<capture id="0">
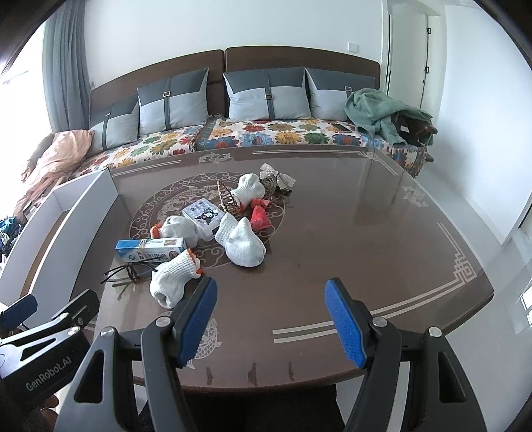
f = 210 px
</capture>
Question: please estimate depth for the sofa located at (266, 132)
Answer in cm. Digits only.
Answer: 102

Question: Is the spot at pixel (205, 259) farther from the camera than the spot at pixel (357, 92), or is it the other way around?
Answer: spot at pixel (357, 92)

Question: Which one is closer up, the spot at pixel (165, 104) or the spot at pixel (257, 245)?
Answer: spot at pixel (257, 245)

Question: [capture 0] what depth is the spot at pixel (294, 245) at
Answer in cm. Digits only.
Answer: 36

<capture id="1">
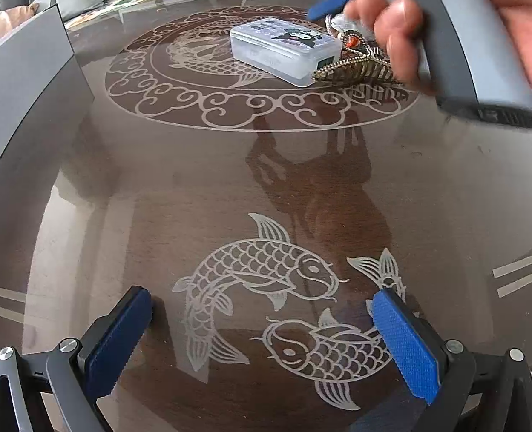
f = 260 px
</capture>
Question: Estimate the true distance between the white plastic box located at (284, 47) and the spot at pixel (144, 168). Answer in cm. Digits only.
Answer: 14

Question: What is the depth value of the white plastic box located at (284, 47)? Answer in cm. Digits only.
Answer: 17

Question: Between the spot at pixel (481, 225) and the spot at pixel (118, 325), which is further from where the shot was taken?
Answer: spot at pixel (481, 225)

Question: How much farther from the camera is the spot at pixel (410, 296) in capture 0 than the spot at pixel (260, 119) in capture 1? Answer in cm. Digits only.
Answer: 10

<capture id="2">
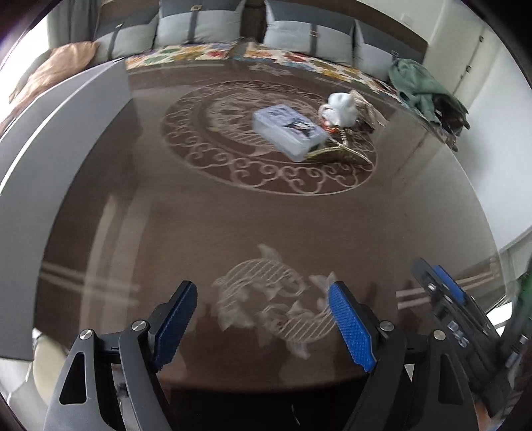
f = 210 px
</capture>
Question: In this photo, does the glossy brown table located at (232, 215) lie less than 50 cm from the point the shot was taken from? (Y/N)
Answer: Y.

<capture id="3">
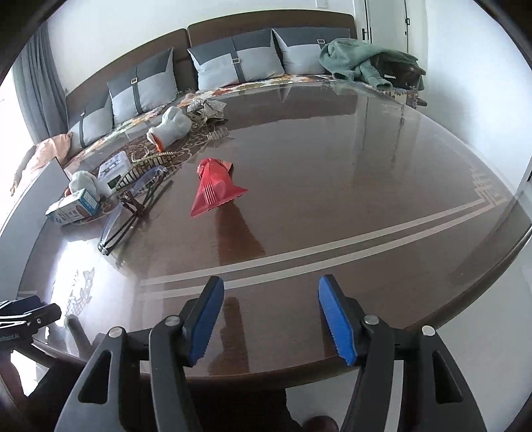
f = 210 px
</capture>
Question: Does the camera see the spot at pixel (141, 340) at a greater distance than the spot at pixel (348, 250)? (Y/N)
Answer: N.

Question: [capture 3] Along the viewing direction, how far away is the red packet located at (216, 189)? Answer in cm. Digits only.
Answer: 14

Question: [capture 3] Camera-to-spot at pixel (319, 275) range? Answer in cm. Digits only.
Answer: 13

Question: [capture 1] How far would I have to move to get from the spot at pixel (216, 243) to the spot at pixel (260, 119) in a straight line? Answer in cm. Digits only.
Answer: 9

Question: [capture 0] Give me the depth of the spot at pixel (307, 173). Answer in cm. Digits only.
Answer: 55

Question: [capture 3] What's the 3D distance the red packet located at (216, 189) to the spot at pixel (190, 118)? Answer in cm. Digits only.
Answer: 27

